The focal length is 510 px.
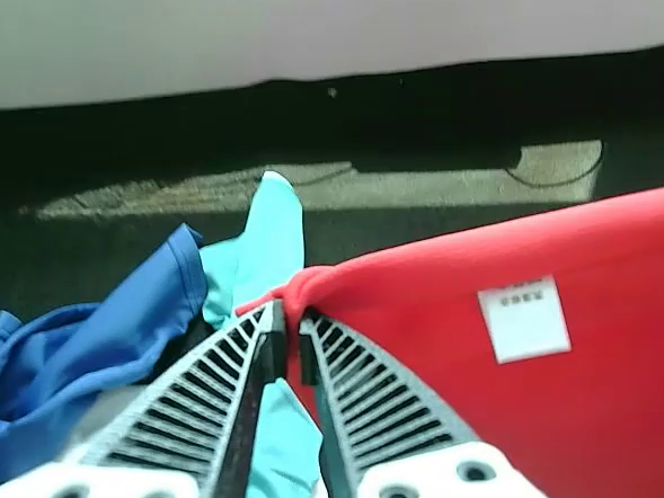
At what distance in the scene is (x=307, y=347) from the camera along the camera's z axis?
122 millimetres

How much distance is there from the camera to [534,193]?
50.3cm

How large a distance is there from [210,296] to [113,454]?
43.3cm

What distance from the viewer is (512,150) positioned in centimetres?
54.6

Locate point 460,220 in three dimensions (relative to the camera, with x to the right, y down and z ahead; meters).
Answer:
(0.128, -0.029, 0.505)

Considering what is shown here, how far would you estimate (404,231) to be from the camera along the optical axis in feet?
1.688

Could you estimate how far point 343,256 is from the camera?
20.29 inches

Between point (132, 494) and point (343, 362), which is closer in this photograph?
point (132, 494)

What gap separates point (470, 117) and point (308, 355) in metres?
0.525

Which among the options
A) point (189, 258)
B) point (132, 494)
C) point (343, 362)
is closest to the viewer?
point (132, 494)

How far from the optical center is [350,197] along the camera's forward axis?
564 mm

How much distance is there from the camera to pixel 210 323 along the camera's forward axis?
1.637ft

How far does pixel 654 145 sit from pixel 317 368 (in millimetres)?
527

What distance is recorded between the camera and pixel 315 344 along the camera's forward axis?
0.117 metres

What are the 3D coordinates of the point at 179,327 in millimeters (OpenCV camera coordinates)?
(-144, 74, 486)

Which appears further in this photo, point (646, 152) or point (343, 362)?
point (646, 152)

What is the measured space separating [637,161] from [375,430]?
516 mm
